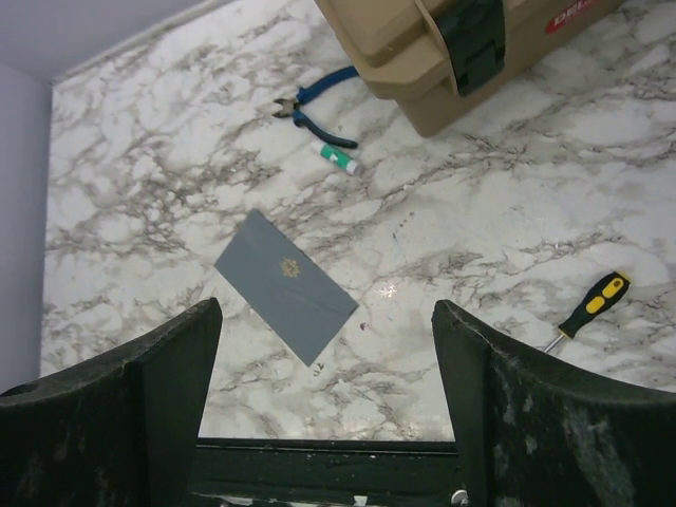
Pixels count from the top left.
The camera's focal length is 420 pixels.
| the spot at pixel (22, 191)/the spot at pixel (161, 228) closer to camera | The spot at pixel (161, 228). |
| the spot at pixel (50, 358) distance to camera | 77 centimeters. |
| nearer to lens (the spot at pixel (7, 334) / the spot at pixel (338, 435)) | The spot at pixel (338, 435). |
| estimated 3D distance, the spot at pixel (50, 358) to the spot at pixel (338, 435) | 59 centimeters. |
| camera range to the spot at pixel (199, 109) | 70 centimeters. |
